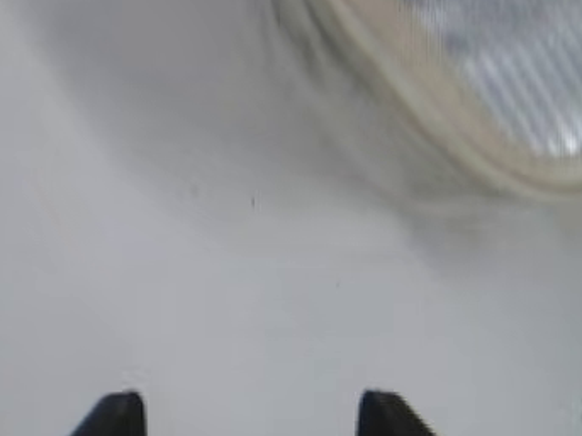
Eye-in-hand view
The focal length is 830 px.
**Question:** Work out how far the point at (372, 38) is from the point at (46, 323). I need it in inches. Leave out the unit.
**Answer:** 9

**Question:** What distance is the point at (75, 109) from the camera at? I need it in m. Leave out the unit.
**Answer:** 0.40

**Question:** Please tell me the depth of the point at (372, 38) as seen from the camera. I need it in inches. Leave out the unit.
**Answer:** 11

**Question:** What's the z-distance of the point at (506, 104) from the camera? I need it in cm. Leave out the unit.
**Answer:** 27

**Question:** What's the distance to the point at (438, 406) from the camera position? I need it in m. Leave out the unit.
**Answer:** 0.40

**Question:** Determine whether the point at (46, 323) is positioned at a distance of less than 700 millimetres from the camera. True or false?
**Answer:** true

